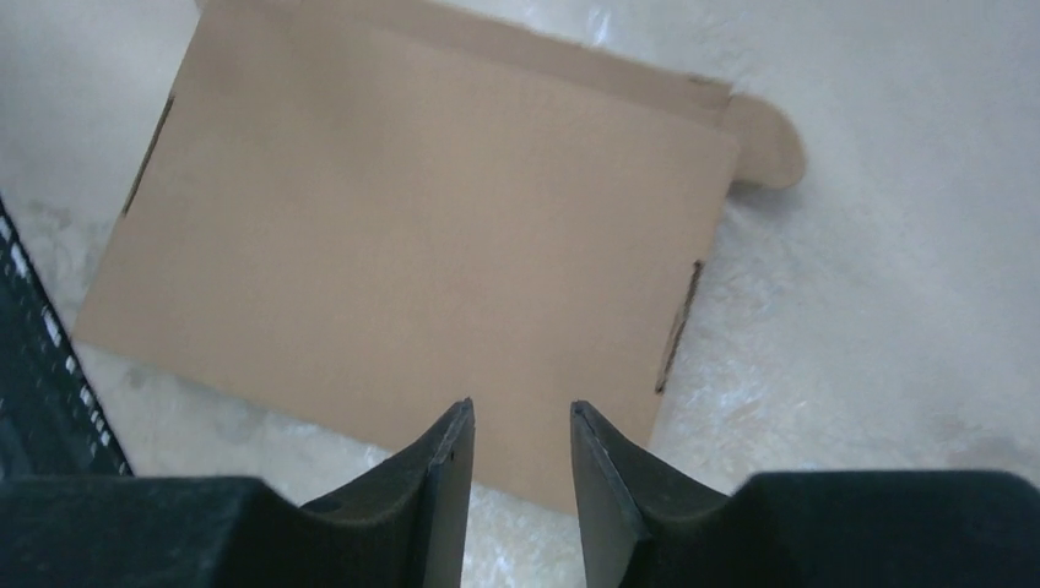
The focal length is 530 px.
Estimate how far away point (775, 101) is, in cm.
30.4
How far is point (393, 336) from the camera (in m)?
0.232
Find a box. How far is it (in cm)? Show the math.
Pixel: (413, 233)
Endpoints: (158, 125), (686, 313)
Apparent size = √((686 - 158)² + (313 - 125)²) = 560 px
Actual size ≈ 25.7 cm
Distance from the camera = focal length × actual size / apparent size = 530 × 25.7 / 560 = 24.3 cm
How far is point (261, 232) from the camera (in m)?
0.240
